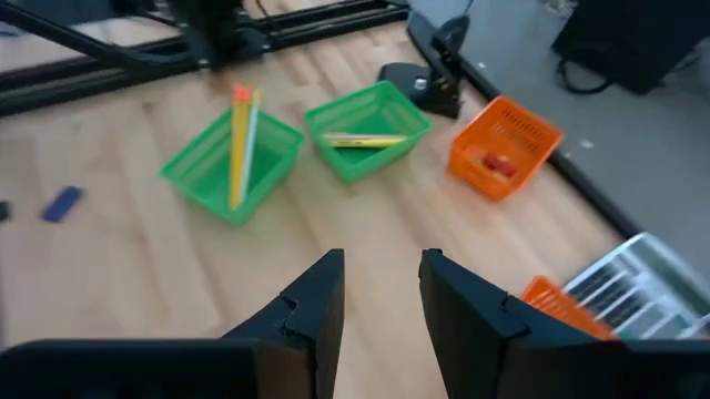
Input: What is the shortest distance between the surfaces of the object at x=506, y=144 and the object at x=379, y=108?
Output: about 39 millimeters
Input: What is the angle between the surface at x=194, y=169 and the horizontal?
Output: about 73 deg
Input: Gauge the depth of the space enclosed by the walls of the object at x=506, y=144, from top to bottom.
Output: about 45 millimeters
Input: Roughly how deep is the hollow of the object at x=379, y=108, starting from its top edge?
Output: about 49 millimeters
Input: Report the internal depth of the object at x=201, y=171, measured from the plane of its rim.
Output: about 49 millimeters
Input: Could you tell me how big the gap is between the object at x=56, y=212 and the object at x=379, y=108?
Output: about 298 millimeters
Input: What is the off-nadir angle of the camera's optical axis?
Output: about 33 deg
